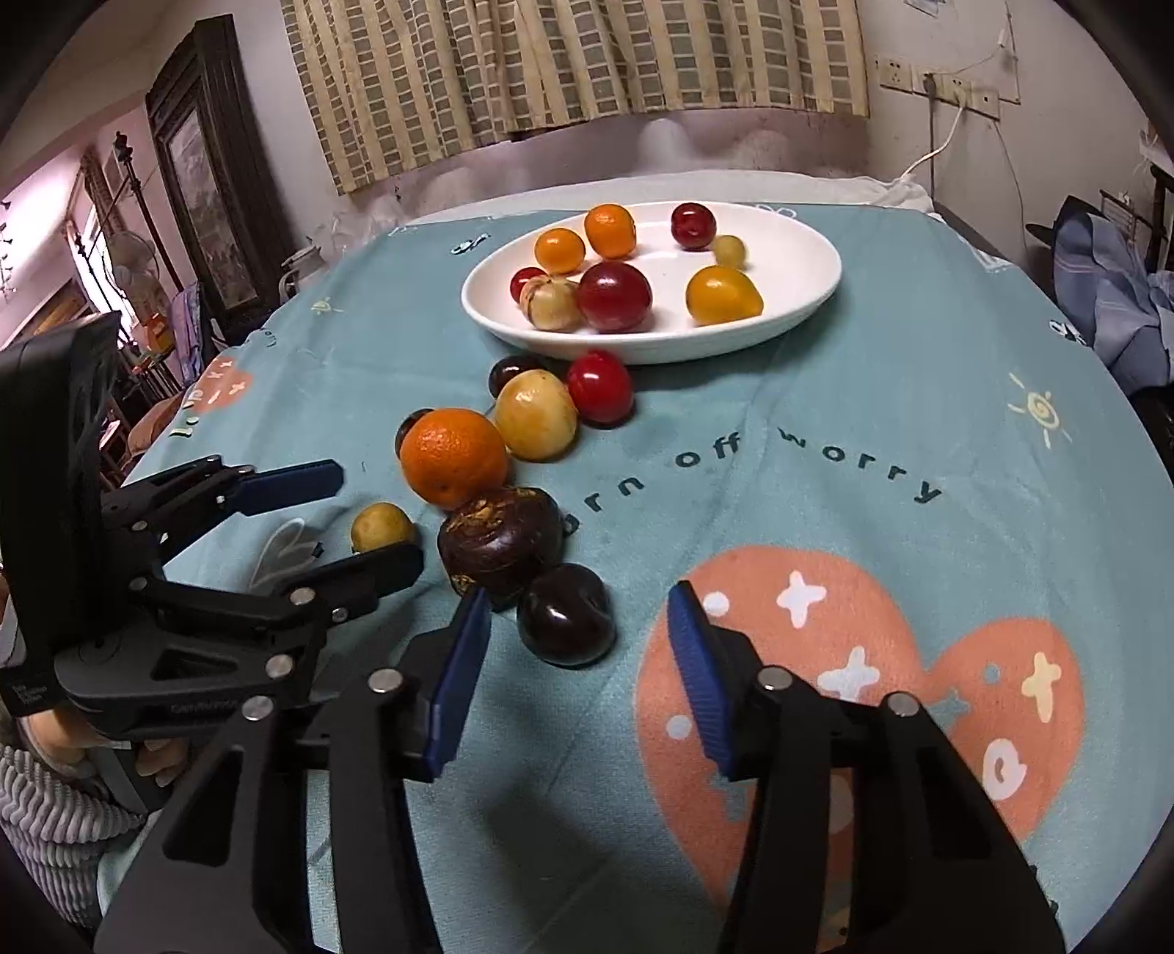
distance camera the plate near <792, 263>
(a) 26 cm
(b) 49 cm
a
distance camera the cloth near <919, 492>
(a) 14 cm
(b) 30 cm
a
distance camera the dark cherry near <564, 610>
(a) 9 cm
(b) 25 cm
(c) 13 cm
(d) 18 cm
c
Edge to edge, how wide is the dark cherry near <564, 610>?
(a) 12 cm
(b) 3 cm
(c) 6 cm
b
